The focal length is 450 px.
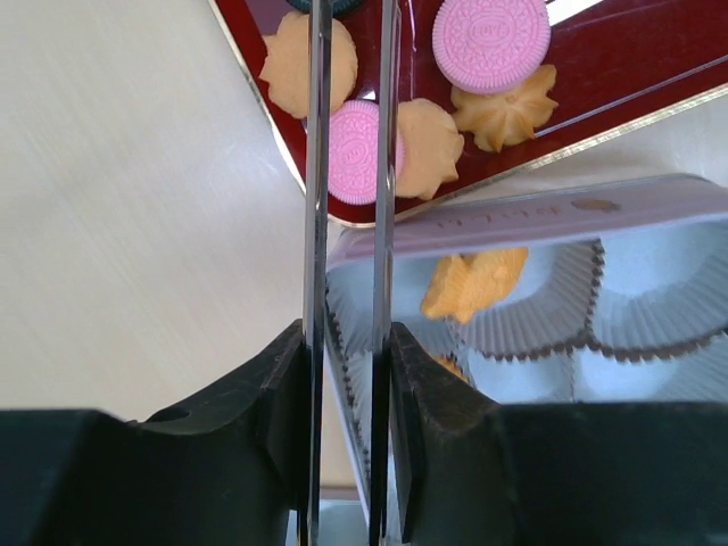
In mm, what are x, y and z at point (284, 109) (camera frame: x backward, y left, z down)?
(-192, 36, -73)

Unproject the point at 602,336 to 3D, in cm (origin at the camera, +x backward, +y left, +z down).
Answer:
(-20.4, -10.8, 2.6)

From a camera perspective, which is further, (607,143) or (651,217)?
(607,143)

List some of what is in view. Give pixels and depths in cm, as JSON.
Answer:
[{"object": "flat pink cookie", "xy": [355, 154], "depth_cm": 19.6}, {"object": "red tray", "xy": [637, 63], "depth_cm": 18.3}]

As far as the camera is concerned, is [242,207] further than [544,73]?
Yes

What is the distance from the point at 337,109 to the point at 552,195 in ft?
0.346

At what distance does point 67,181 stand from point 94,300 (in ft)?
0.236

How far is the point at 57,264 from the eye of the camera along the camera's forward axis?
261 millimetres

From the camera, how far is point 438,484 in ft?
0.179

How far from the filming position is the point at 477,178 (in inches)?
7.84

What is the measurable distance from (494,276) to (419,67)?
0.317 feet

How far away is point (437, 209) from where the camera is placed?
0.700ft

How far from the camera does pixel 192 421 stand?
0.068 m

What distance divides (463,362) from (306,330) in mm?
114

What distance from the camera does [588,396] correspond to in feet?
0.750

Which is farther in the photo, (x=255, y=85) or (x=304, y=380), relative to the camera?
(x=255, y=85)

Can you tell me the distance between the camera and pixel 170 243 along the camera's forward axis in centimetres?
24.6

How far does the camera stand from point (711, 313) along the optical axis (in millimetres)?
194
